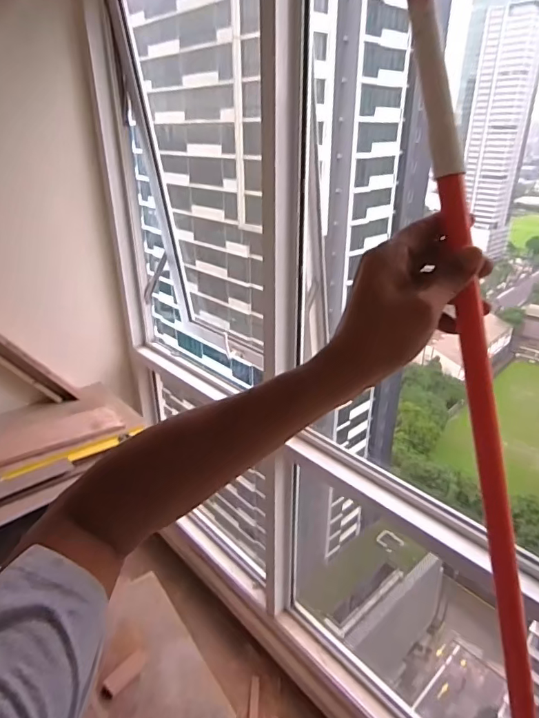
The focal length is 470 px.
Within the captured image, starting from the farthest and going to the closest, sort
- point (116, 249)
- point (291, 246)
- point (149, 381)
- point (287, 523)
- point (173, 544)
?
1. point (173, 544)
2. point (149, 381)
3. point (116, 249)
4. point (287, 523)
5. point (291, 246)

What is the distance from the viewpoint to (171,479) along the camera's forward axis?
0.37 meters

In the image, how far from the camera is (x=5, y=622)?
0.917 ft

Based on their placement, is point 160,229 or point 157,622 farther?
point 160,229

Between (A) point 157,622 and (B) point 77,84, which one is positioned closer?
(A) point 157,622

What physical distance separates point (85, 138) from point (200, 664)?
1.64 m

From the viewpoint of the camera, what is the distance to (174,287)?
1.80m

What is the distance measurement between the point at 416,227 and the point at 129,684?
1315mm

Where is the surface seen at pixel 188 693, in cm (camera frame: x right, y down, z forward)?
(-19.9, 82.0, 114.5)

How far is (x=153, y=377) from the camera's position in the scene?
1.91 m

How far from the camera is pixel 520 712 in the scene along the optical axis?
0.38 m

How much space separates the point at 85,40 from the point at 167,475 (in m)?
1.54

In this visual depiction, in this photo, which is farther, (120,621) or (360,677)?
(360,677)

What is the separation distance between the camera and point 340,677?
4.890 ft

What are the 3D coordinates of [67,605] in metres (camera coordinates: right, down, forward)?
(-0.129, 0.158, 0.300)

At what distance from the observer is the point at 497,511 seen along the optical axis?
36.3cm

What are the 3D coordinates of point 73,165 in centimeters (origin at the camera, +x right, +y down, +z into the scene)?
(-69.4, -68.7, 165.3)

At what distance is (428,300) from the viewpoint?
0.32 metres

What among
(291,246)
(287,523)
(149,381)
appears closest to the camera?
(291,246)

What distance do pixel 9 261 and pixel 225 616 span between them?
5.536 ft

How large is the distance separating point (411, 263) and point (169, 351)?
1.60 metres

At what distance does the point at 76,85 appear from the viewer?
1.49m

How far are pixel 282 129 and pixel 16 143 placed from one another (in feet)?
3.64
